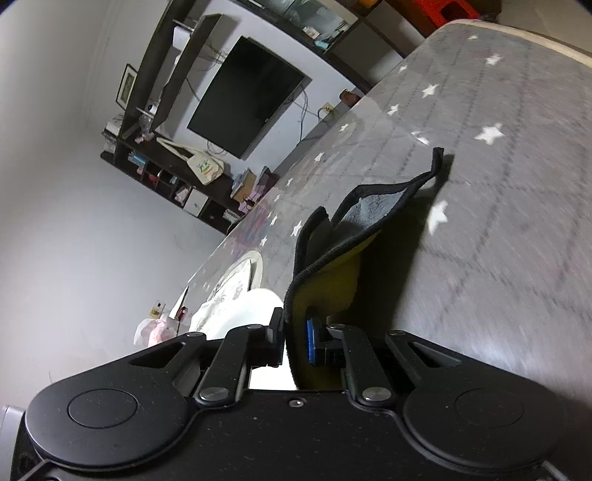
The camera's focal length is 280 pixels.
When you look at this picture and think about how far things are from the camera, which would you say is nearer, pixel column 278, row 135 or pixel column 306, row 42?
Pixel column 306, row 42
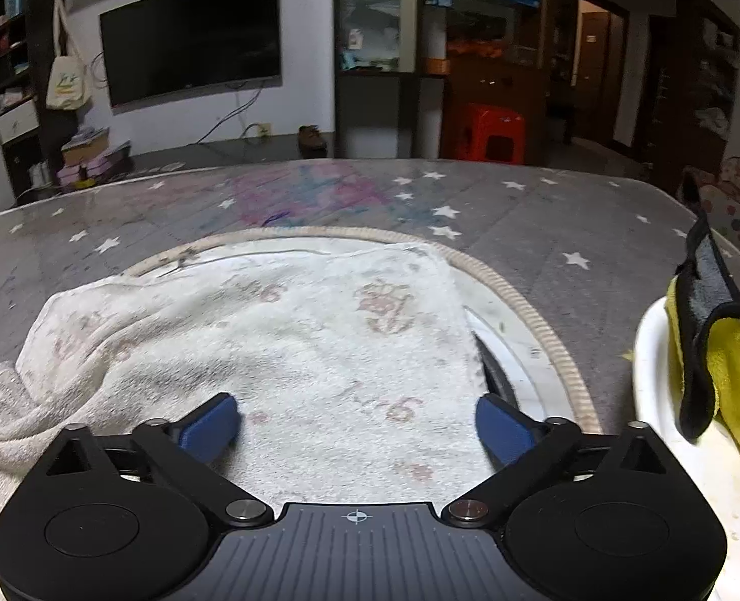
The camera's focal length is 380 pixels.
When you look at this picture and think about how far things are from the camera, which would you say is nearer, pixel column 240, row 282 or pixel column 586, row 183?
Pixel column 240, row 282
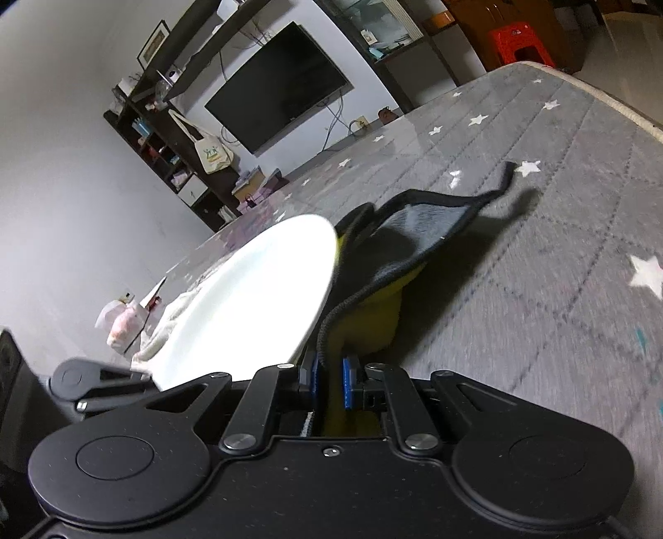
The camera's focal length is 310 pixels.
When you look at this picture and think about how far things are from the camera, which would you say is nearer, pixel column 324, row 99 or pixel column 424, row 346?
Pixel column 424, row 346
